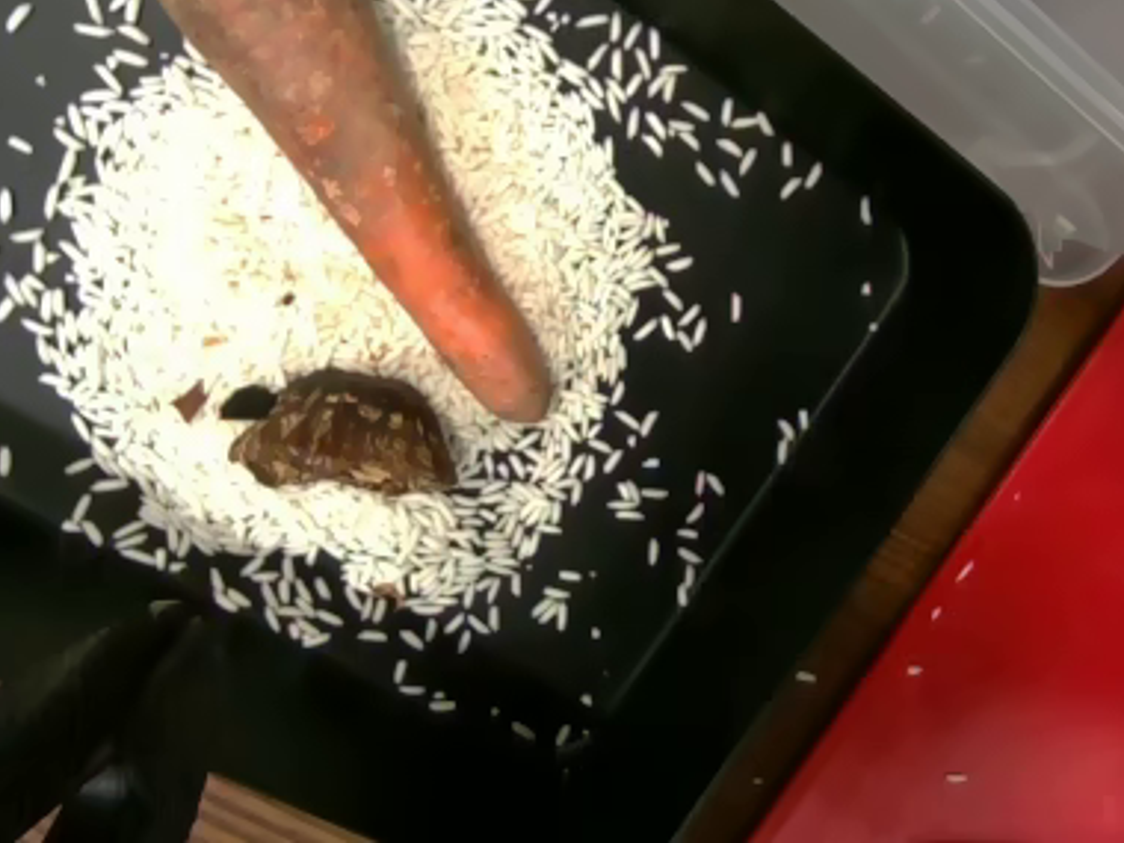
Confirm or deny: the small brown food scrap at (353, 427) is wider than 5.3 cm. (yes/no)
no
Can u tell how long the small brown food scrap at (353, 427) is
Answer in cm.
It's about 3.8 cm long.
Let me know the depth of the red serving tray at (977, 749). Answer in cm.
The camera is 27.5 cm from the red serving tray at (977, 749).
